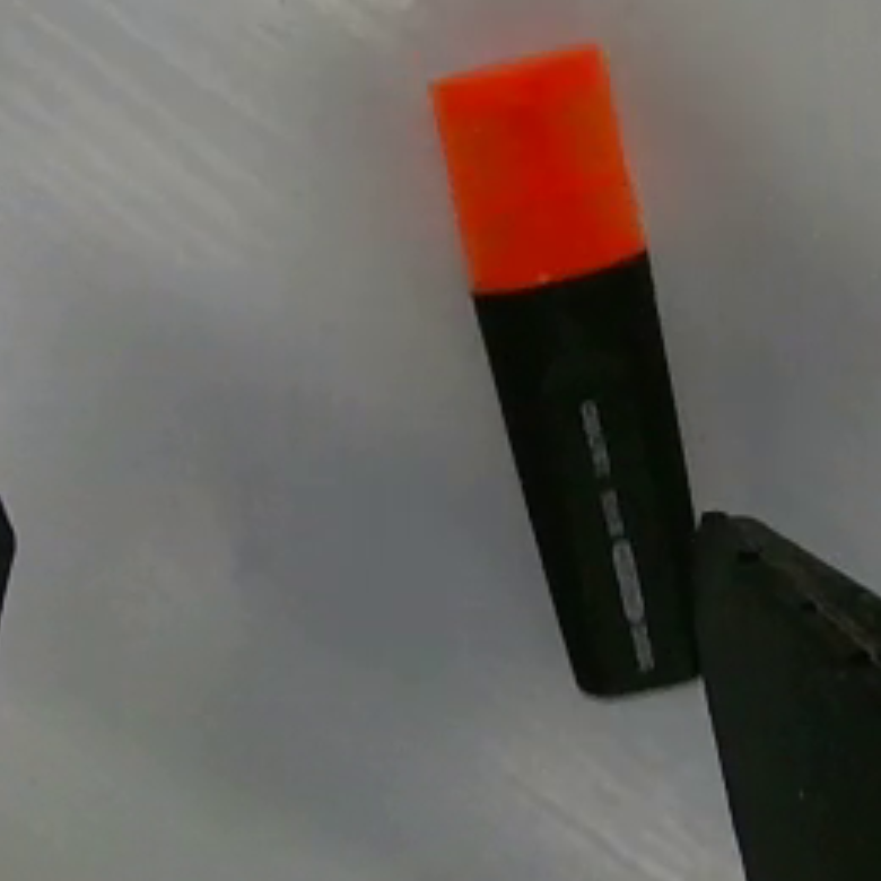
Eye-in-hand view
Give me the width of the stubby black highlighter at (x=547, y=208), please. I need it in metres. Looks like 0.026 m.
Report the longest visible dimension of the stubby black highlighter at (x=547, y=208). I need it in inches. I make the stubby black highlighter at (x=547, y=208) about 4.0 in.
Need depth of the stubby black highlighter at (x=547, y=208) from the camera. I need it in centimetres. The depth is 19.6 cm.
